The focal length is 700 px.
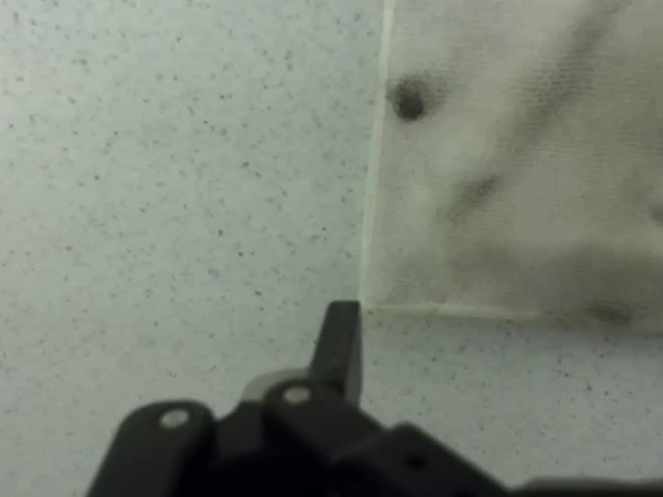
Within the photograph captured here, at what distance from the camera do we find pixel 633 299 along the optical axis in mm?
248

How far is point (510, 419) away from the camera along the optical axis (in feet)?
0.944

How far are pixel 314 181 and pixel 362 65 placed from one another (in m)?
0.045

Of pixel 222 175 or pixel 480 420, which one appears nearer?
pixel 222 175

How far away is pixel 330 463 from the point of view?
3.85 inches

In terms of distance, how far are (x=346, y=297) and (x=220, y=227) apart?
0.053 m

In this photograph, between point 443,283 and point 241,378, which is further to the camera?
point 241,378

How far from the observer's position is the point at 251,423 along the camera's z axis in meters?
0.118

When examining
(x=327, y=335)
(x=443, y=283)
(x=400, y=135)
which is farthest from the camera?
(x=443, y=283)

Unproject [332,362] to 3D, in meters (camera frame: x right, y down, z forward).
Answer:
(0.000, 0.021, 0.129)

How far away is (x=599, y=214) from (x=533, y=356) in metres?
0.066

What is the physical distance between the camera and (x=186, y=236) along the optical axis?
26.3cm

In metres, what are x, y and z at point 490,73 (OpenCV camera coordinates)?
(0.050, -0.055, 0.214)

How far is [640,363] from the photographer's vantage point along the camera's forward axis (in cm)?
26.3

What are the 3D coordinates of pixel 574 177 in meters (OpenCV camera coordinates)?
(0.082, -0.024, 0.227)

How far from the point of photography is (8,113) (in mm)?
248

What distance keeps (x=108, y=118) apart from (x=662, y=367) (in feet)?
0.732

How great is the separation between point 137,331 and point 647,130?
0.206 m

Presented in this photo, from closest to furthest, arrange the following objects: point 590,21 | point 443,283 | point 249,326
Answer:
point 590,21, point 443,283, point 249,326

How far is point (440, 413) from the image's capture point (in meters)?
0.291

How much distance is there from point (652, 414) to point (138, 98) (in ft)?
0.754

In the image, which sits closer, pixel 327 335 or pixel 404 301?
pixel 327 335

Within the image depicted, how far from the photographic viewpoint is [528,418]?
28.6 centimetres
